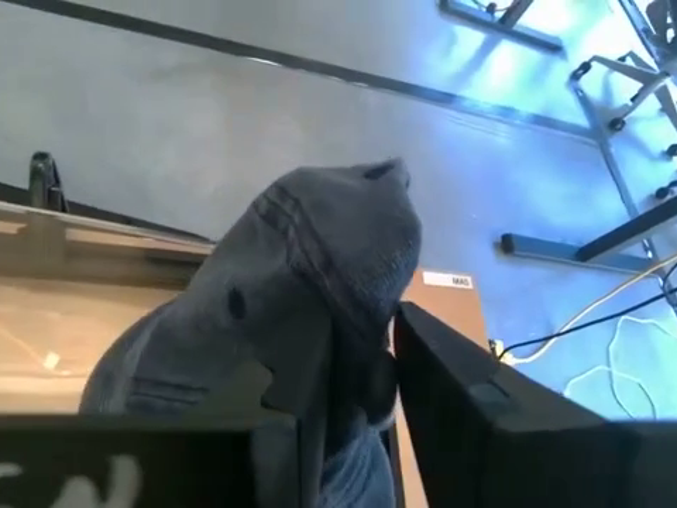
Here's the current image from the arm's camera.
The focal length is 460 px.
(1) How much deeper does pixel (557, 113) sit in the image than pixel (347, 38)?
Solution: Measured from the camera, pixel (557, 113) sits behind pixel (347, 38) by 0.34 m.
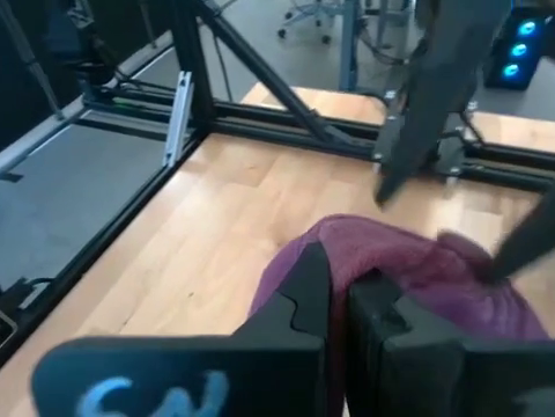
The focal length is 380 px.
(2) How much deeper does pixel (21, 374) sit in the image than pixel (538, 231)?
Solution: Measured from the camera, pixel (21, 374) sits behind pixel (538, 231) by 0.29 m.
